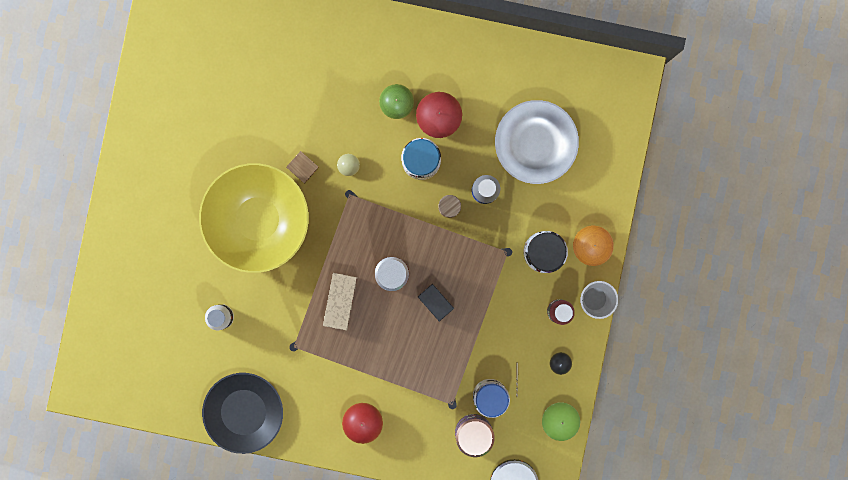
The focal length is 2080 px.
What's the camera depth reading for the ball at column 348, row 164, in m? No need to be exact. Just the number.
3.6
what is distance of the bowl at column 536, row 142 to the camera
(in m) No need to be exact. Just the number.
3.7
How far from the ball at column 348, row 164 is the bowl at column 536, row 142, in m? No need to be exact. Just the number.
0.3
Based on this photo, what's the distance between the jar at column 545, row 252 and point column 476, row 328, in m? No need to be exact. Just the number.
0.3
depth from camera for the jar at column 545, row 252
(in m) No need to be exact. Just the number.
3.6
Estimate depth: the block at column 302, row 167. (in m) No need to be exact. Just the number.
3.7
